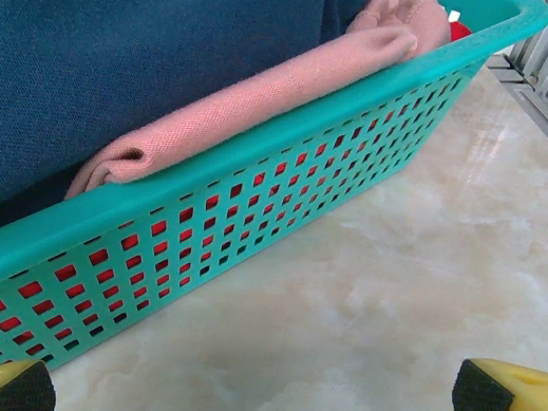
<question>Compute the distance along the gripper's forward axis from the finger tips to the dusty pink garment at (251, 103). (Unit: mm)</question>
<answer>52 mm</answer>
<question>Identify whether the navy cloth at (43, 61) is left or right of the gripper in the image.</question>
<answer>left</answer>
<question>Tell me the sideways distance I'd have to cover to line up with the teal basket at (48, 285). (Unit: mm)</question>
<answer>64 mm left</answer>
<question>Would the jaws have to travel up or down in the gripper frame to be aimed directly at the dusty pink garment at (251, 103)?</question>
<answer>up</answer>
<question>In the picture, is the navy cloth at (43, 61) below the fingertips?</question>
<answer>no</answer>
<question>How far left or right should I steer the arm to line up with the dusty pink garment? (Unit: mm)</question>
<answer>1 mm left</answer>
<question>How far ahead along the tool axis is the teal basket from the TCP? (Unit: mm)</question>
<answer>38 mm</answer>
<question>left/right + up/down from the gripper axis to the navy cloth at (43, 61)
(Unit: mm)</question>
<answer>50 mm left, then 65 mm up</answer>
